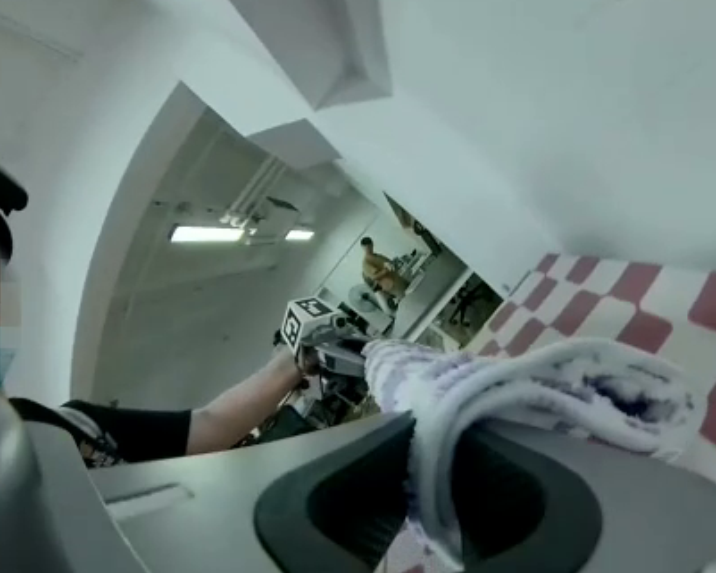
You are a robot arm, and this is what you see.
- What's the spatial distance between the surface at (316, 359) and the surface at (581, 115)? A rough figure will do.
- Around 49 cm.
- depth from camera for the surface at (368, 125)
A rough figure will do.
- Around 66 cm.
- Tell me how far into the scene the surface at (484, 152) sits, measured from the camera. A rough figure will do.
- Around 51 cm.
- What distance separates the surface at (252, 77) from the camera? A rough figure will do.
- Around 71 cm.
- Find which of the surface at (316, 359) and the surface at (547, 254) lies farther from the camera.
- The surface at (547, 254).
